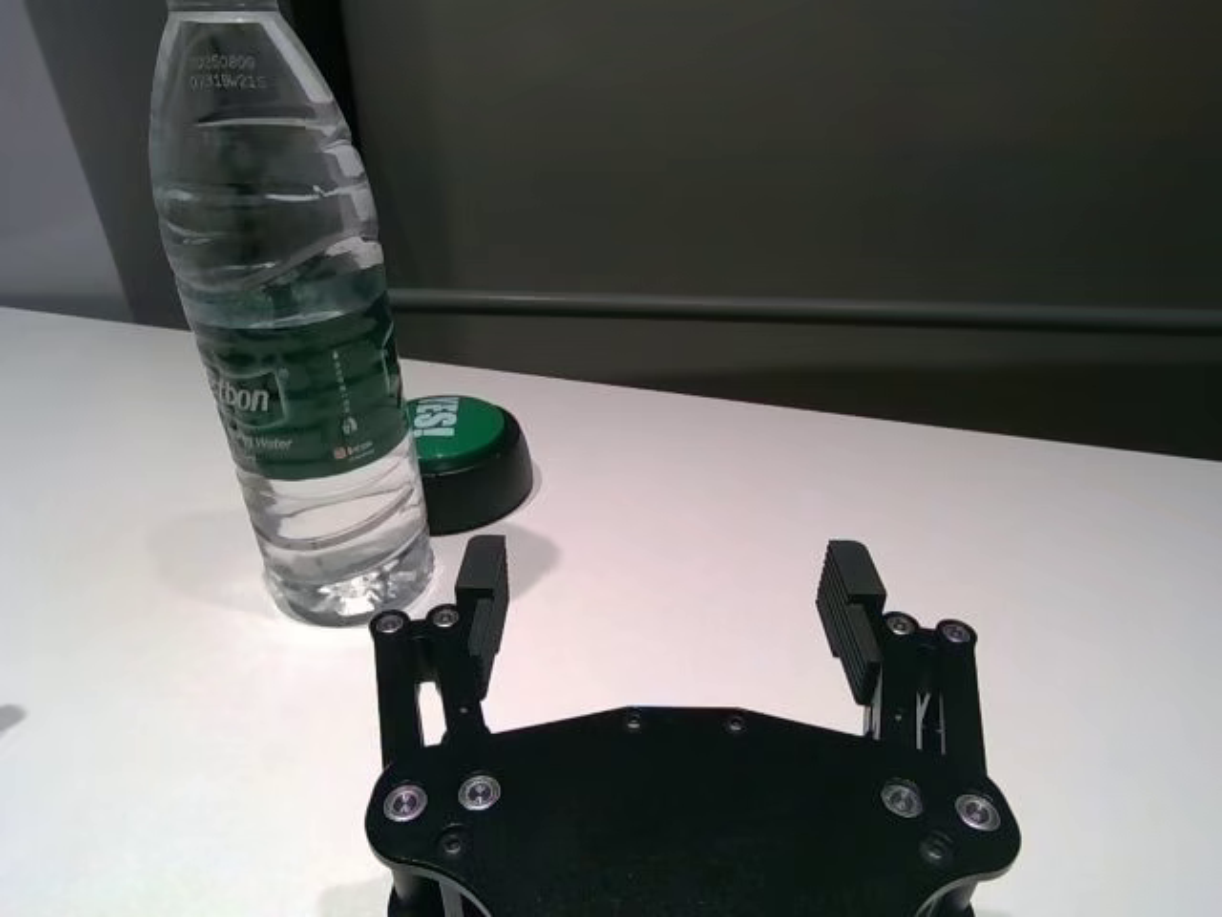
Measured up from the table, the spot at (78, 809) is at 0.0 cm.
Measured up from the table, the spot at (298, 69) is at 19.0 cm.
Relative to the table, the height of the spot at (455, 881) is 11.1 cm.
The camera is 20.1 cm above the table.
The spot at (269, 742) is 0.0 cm above the table.
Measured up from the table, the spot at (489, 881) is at 11.2 cm.
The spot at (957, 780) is 11.1 cm above the table.
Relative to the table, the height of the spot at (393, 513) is 4.4 cm.
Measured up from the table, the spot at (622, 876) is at 11.2 cm.
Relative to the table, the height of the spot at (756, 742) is 11.2 cm.
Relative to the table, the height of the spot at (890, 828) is 11.1 cm.
